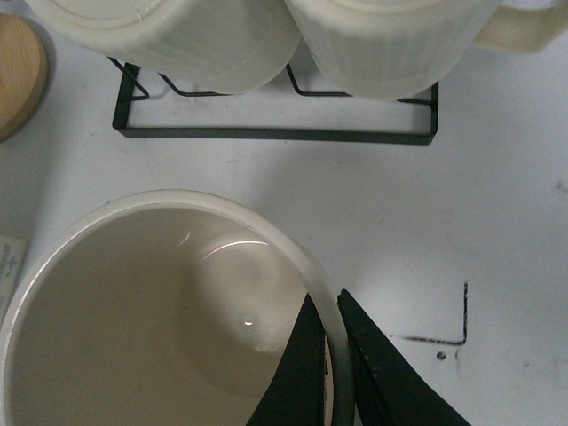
- depth of the spot at pixel (56, 76)
I need it in centimetres.
- 29.5 centimetres.
- Has the spot at pixel (173, 378) got more than 40 centimetres of space between it and the camera?
- Nope.
- The spot at pixel (522, 278) closer than 10 centimetres to the lens?
- Nope.
- Straight-line distance, the spot at pixel (244, 299) to the spot at pixel (91, 215)? I need it in centimetres.
- 8.4 centimetres.
- Is the spot at pixel (91, 215) out past 20 centimetres from the camera?
- Nope.
- quick check: the spot at pixel (61, 15) or the spot at pixel (526, 289) closer to cam?
- The spot at pixel (61, 15).
